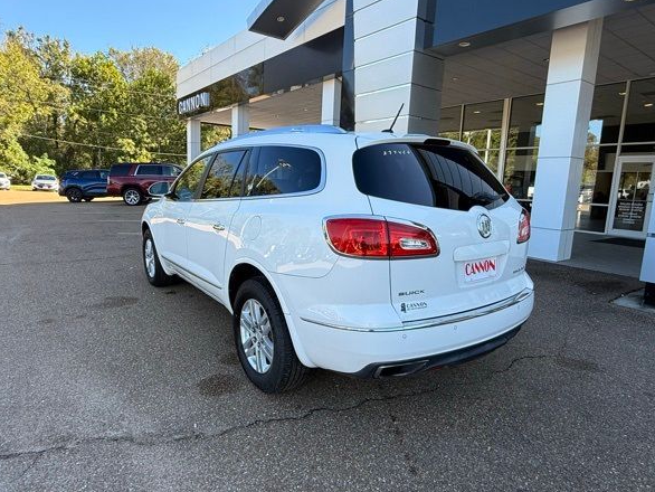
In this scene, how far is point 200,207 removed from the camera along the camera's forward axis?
3.92 meters

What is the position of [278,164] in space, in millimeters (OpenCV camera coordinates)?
(-350, -581, 3104)

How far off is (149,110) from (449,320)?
5199 cm

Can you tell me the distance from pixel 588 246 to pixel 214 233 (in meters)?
9.33

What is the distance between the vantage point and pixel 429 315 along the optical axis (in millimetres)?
2417

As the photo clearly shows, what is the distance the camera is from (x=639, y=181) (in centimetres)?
1224

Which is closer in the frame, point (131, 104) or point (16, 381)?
point (16, 381)

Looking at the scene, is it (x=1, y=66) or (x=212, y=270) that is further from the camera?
(x=1, y=66)

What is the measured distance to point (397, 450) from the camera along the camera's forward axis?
250 centimetres

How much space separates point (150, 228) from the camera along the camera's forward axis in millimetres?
5430

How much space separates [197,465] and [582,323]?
416 cm

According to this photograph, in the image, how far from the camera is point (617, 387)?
3.30 metres

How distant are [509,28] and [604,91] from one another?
22.0ft

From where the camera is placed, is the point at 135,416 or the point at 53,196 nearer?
the point at 135,416

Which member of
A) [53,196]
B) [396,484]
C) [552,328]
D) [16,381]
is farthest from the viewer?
[53,196]

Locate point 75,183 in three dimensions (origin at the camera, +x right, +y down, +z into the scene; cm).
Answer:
(-1328, -327, 2252)

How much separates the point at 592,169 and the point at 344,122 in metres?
8.12

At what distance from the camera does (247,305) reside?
314 cm

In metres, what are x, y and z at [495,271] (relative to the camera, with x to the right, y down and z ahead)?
(1.08, 0.16, 2.81)

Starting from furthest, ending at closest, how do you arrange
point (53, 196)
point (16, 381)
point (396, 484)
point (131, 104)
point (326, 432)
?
1. point (131, 104)
2. point (53, 196)
3. point (16, 381)
4. point (326, 432)
5. point (396, 484)

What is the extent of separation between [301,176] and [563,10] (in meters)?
5.95

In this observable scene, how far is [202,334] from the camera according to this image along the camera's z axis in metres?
4.09

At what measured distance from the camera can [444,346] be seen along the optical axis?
2.45 meters
